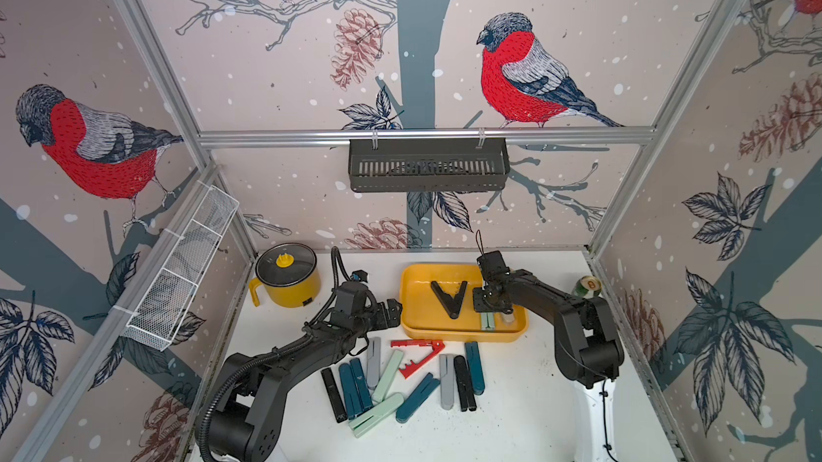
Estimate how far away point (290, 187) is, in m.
1.089
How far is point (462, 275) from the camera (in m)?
1.130
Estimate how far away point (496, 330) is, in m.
1.027
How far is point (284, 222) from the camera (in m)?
1.193
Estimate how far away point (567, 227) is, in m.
1.213
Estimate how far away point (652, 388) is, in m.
0.969
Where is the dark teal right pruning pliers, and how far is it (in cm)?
(473, 357), 95.1 cm
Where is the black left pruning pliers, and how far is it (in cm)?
(331, 384), 90.0 cm
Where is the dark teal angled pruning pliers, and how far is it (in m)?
(429, 383), 0.910 m
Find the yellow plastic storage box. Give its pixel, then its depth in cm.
(423, 318), 105.4 cm
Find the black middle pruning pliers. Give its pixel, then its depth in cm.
(466, 397), 88.7 cm
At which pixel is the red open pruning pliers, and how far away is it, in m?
(412, 368), 0.939 m
